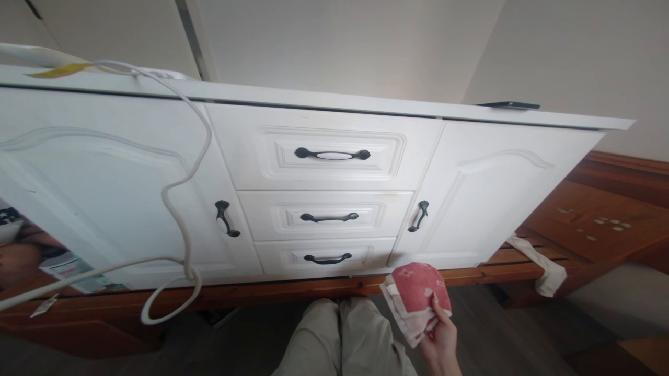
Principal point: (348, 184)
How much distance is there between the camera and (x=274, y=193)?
13.85 inches

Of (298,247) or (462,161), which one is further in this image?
(298,247)

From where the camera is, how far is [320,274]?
1.827 feet

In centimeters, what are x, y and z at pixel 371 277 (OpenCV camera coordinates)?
(8.3, 44.8, 59.2)

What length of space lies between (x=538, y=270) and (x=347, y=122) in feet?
3.890

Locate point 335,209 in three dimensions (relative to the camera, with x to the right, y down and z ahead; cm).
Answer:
(-3.2, 7.9, 40.0)

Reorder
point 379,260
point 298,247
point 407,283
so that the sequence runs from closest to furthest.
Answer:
point 407,283
point 298,247
point 379,260

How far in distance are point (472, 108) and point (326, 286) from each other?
77.4 cm

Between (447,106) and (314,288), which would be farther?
(314,288)

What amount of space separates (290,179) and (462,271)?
0.857 m

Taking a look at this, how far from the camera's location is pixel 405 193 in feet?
1.289

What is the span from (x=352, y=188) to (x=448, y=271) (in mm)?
711

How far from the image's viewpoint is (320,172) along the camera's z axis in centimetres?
33.1

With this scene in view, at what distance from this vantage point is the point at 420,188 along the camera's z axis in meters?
0.389

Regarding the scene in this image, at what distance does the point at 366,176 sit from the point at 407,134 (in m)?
0.131

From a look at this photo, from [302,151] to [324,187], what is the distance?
0.376ft

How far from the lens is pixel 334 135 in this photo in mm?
289

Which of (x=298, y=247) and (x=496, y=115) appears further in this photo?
(x=298, y=247)

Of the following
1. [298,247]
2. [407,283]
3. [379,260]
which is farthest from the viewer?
[379,260]

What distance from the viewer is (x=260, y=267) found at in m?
0.503

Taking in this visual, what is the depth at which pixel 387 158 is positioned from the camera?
332 mm

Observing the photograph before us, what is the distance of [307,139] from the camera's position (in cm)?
28.9

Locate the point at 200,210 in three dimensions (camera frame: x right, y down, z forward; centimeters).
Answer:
(-31.7, 7.2, 34.8)
